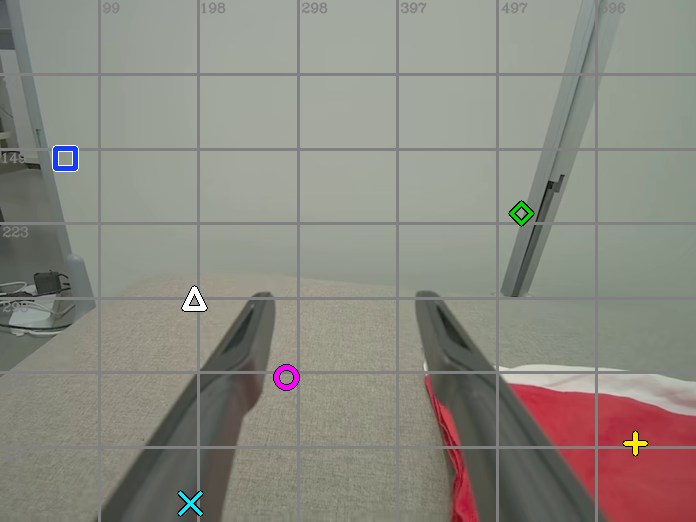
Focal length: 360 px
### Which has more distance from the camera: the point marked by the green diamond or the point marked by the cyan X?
point marked by the green diamond

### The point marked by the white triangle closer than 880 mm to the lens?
Yep.

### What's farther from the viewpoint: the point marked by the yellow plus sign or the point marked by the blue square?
point marked by the blue square

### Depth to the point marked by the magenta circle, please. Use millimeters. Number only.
290

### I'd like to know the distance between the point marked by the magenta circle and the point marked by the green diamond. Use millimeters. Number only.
616

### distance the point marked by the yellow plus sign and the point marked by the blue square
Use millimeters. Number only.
961

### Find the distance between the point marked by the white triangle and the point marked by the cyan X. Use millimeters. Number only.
393

